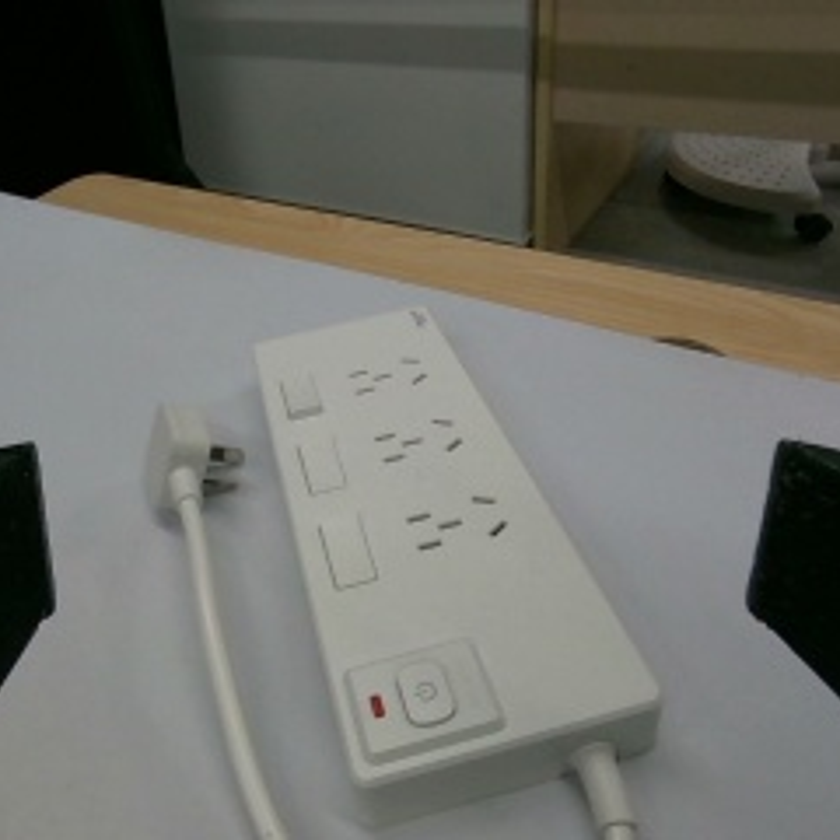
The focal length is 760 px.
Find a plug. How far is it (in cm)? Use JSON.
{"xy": [190, 463], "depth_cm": 29.1}
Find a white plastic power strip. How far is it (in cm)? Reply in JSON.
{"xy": [488, 673], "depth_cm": 21.0}
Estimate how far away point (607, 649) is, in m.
0.21
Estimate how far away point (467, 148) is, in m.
1.56
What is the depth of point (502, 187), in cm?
156.5
